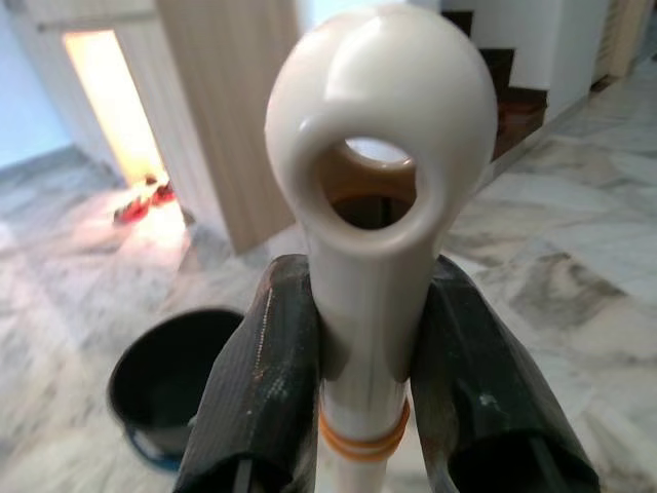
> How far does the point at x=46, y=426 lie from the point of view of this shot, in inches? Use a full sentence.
The point at x=46, y=426 appears at a camera distance of 39.3 inches.
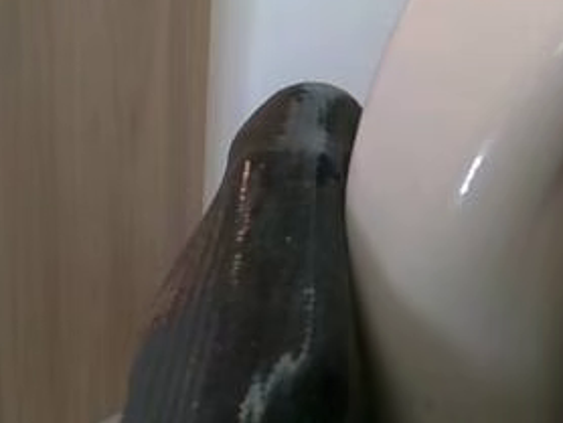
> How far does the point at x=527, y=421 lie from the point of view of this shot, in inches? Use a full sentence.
The point at x=527, y=421 appears at a camera distance of 2.5 inches.
